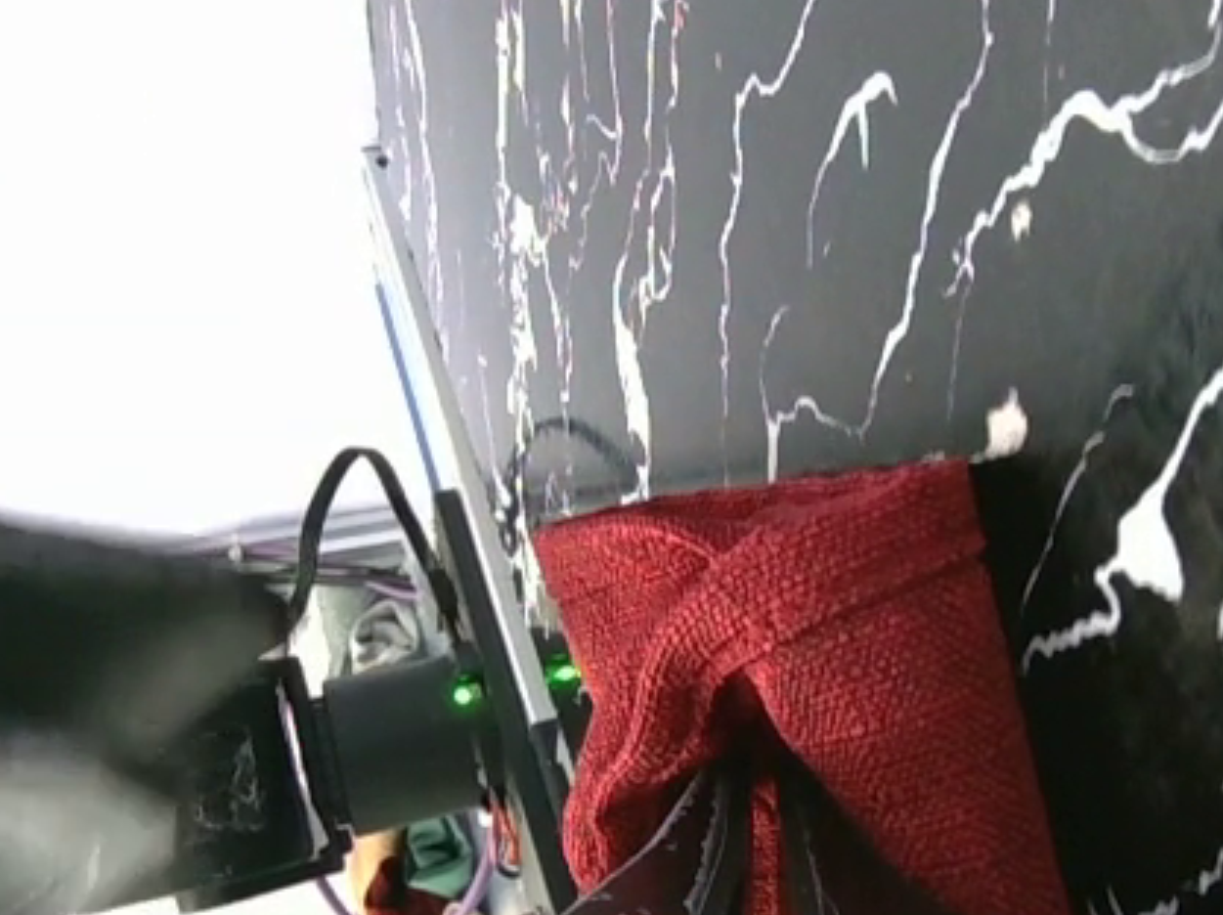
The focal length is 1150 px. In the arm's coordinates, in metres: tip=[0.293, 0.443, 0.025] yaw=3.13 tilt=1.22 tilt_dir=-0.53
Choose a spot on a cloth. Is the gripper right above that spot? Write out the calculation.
Cloth: pixel (810, 620)
Where the gripper would land: (848, 748)
Gap right in the image ≈ 0.036 m (measured in the arm's xy plane; from this camera angle, the point appears left of the landing spot)
Gap up in the image ≈ 0.035 m
Image right, in the arm's axes = (cos(yaw), sin(yaw)) = (cos(3.13), sin(3.13)) = (-1.000, 0.012)
Image up, in the arm's axes = (-sin(yaw), cos(yaw)) = (-0.012, -1.000)
Move = gap right × image right + gap up × image up = 0.036 × (-1.000, 0.012) + 0.035 × (-0.012, -1.000) = (-0.036, -0.035) m
New position = tip + move = (0.293, 0.443) + (-0.036, -0.035) = (0.257, 0.408) m
Distance to move = √((-0.036)² + (-0.035)²) = 0.050 m
Lined up (within 0.02 m)? 0.050 ≥ 0.02, so no
